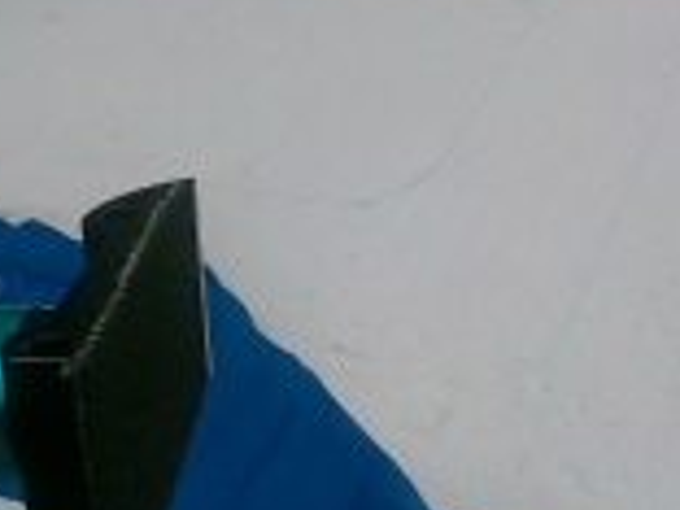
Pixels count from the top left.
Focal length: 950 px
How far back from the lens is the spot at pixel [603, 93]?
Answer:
14.5 inches
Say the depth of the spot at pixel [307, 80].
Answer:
16.7 inches
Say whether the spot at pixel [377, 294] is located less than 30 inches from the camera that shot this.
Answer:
Yes
